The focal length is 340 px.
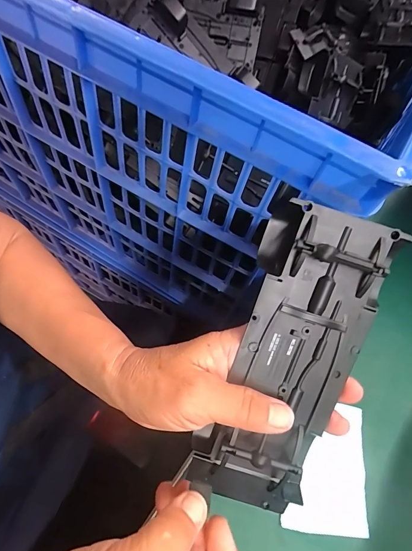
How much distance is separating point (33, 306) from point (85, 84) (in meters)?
0.22

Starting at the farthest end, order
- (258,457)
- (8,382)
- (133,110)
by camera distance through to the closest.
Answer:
(133,110) → (8,382) → (258,457)

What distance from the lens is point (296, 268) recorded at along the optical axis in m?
0.20

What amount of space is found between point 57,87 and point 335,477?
1.564 ft

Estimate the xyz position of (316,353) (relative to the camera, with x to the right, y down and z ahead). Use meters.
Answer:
(0.065, 0.047, 0.203)

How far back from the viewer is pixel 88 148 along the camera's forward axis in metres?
0.43

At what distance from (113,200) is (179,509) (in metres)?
0.41

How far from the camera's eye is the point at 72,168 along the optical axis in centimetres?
48.8

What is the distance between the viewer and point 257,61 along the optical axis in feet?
1.45

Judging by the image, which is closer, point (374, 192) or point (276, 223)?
point (276, 223)

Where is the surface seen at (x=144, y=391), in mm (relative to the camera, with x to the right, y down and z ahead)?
(-36, 68, 191)

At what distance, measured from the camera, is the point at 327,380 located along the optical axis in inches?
8.11

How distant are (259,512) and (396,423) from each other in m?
0.15

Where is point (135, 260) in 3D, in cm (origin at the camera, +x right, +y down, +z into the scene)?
(-13.9, -2.7, 65.5)

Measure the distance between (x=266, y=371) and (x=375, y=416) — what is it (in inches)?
6.78

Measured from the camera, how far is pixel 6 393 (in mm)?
301

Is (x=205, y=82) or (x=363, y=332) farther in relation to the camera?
(x=205, y=82)

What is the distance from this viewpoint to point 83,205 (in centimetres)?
54.6

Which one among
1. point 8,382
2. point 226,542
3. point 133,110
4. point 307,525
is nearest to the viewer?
point 226,542

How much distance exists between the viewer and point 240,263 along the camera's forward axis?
46.0 cm

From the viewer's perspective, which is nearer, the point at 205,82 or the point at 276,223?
the point at 276,223

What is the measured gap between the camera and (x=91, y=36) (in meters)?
0.30

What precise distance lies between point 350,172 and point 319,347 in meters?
0.15
